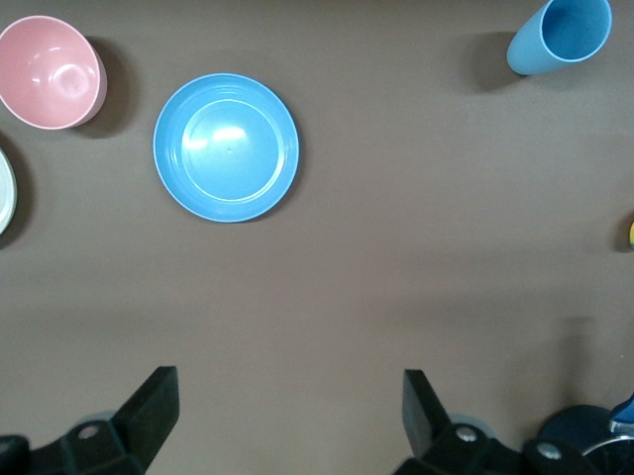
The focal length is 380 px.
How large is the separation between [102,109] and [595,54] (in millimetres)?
687

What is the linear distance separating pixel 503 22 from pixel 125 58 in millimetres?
519

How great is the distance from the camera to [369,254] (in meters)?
0.564

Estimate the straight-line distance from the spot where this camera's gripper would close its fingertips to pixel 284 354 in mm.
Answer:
443

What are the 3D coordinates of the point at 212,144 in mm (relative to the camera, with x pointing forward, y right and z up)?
(534, -149, 131)

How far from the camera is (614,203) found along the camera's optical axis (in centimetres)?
55.0

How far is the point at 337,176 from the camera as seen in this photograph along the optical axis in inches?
21.54

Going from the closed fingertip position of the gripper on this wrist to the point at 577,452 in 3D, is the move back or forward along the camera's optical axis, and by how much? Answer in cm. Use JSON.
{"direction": "back", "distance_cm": 6.6}

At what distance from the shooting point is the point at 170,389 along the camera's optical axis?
14.3cm

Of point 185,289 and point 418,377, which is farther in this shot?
point 185,289

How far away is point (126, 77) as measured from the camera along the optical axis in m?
0.528

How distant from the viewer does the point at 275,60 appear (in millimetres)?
524

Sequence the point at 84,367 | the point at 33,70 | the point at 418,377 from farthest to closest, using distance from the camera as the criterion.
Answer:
the point at 84,367 > the point at 33,70 > the point at 418,377

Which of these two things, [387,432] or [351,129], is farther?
[387,432]

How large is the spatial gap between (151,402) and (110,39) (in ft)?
1.851

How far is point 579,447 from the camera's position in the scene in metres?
0.530

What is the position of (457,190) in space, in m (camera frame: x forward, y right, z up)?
(0.549, 0.197, 0.070)

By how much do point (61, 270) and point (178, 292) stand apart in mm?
179

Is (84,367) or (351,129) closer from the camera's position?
(351,129)

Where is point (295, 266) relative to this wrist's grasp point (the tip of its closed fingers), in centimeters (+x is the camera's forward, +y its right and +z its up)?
(40.4, -2.4, 1.9)

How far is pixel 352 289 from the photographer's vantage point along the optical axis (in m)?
0.572

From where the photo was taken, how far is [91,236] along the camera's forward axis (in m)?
0.563

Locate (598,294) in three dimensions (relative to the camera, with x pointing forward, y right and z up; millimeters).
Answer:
(571, 420, -83)

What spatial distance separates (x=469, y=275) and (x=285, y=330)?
0.286 m

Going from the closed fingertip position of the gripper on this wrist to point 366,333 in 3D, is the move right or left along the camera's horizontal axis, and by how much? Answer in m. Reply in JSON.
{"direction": "right", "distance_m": 0.081}

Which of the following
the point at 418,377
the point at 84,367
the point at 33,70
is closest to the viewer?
the point at 418,377

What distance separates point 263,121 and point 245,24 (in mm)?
132
